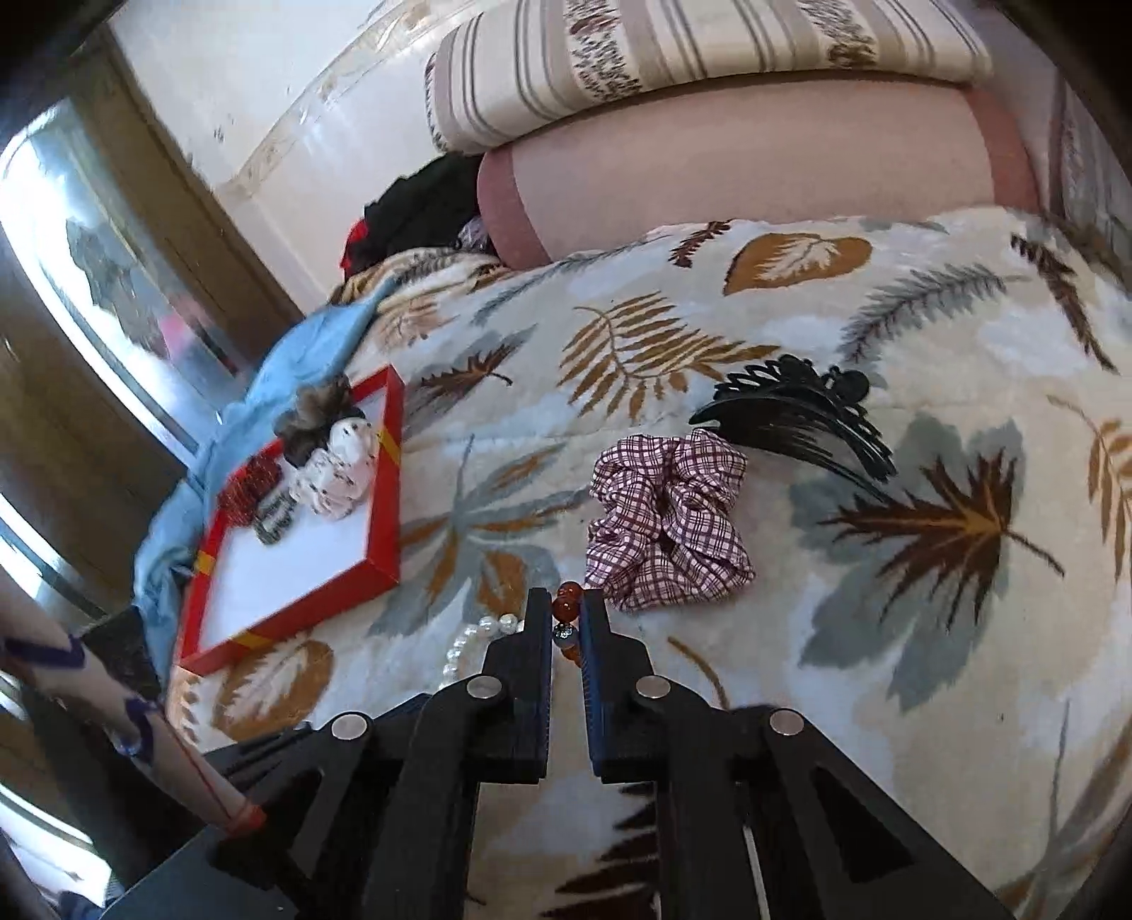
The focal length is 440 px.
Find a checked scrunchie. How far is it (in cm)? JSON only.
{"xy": [668, 524], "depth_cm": 18.1}
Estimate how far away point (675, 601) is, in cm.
17.4
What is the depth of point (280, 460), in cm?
42.7
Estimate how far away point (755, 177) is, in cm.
35.9
